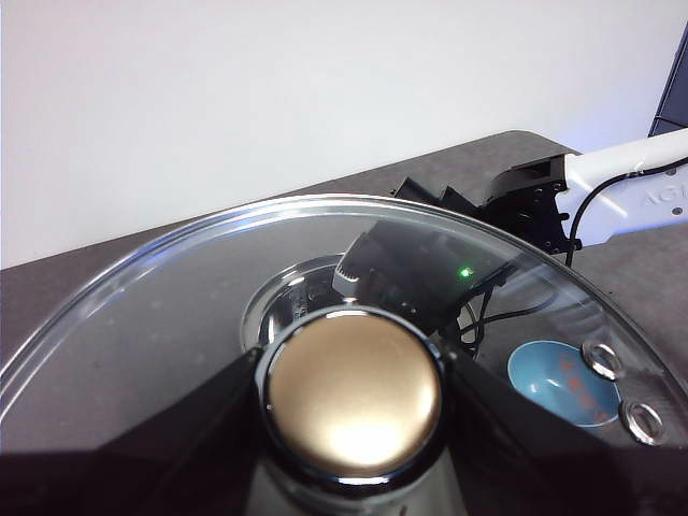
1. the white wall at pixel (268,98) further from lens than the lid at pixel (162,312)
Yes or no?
yes
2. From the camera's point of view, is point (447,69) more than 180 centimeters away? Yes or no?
no
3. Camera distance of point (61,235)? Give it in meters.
approximately 0.81 meters
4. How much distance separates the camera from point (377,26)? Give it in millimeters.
approximately 896 millimeters
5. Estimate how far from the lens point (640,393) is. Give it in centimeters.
approximately 17 centimeters
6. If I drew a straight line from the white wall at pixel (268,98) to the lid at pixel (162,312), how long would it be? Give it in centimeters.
approximately 75 centimeters
